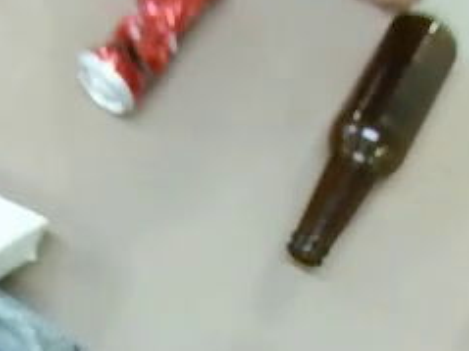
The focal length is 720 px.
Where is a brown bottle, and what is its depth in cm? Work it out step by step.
Location: (375, 144)
Endpoints: (334, 123), (403, 161)
Apparent size = √((403 − 334)² + (161 − 123)²) = 79 px
Actual size ≈ 5.0 cm
Distance = focal length × actual size ÷ apparent size = 720 × 5.0 ÷ 79 = 45.6 cm
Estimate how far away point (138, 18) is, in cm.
47.2
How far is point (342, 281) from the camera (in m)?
0.464
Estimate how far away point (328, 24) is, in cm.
51.0
